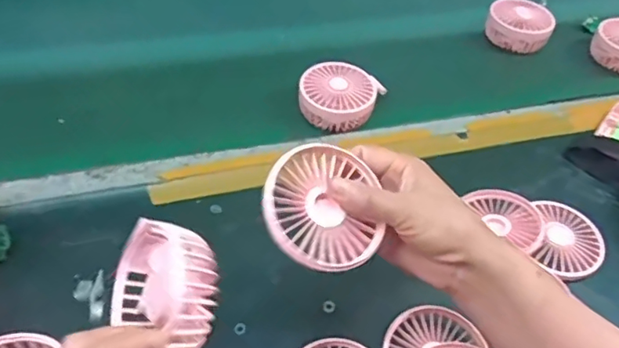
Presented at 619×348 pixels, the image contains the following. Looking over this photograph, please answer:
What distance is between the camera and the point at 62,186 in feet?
1.826

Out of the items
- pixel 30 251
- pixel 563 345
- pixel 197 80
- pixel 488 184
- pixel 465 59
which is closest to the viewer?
pixel 563 345

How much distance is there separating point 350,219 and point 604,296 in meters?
0.285

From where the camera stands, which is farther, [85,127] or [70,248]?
[85,127]

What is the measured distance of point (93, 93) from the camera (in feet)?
2.165

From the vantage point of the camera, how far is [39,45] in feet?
2.345

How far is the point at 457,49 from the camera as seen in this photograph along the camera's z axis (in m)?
0.777

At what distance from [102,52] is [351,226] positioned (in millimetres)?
484

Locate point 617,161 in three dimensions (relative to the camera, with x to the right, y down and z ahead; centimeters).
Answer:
(33.7, -1.3, 61.7)

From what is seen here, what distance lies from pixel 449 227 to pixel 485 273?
4.1 cm

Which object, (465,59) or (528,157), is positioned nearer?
(528,157)

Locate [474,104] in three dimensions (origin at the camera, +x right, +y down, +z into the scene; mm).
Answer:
(225, -94, 769)

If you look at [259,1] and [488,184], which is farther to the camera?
[259,1]

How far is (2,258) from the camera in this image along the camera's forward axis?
0.497 meters

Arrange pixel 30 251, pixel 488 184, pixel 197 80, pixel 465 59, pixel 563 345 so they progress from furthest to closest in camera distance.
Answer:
pixel 465 59
pixel 197 80
pixel 488 184
pixel 30 251
pixel 563 345

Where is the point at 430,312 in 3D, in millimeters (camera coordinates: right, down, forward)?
(105, 120, 488)

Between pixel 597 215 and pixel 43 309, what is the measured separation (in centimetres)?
53.9

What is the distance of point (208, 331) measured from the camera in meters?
0.332

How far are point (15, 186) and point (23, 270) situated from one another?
3.68 inches

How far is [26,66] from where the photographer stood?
2.251 ft

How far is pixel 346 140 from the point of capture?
0.620m

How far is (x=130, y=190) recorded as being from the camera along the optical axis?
0.562 m
